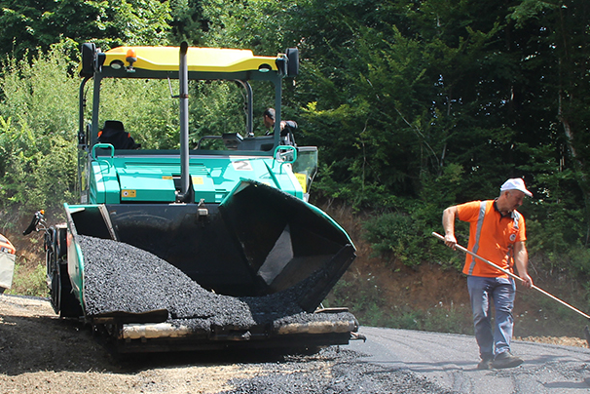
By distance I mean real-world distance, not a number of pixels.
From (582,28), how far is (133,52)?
10.9 m

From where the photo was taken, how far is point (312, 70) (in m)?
20.3

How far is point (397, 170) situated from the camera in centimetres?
1964

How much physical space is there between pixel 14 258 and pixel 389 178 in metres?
7.72

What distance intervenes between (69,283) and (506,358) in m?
4.44

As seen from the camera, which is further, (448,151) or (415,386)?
(448,151)

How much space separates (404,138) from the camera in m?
19.1

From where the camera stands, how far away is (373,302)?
17.9m

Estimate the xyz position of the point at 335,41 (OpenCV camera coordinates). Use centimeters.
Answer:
(87, -336, 2116)

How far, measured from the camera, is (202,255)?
8843 mm

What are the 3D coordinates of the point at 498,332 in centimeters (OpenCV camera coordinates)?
(170, 113, 782)

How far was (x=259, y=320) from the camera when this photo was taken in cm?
792

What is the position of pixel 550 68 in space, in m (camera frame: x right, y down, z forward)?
(4.86, -2.39, 18.51)

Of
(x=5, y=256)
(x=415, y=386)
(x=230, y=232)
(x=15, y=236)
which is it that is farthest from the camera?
(x=15, y=236)

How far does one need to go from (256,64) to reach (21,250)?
15.4 m

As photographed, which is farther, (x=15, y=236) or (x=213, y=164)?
(x=15, y=236)

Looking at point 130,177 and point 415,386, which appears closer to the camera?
point 415,386

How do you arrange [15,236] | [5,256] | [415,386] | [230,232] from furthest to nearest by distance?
[15,236], [5,256], [230,232], [415,386]

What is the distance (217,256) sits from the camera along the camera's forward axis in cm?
888

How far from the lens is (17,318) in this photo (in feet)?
35.1

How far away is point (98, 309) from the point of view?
7.39 metres

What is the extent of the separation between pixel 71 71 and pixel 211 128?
28.4 ft

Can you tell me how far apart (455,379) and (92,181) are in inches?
163
